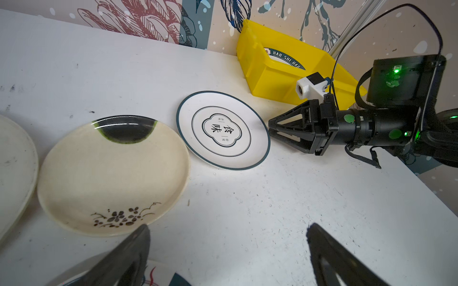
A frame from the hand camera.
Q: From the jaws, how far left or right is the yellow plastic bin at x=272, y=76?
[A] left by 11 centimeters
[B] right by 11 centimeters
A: B
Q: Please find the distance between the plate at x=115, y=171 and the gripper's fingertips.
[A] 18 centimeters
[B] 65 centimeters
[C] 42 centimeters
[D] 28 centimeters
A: A
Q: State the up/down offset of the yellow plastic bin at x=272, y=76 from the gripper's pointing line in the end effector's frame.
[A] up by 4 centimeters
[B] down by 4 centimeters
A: A
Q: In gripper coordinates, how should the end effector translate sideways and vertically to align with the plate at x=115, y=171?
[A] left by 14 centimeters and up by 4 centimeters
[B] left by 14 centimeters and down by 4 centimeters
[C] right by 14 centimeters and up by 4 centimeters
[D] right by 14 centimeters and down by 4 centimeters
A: B
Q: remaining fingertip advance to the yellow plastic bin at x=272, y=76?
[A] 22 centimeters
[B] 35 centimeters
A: B
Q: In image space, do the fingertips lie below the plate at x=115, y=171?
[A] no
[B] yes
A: B
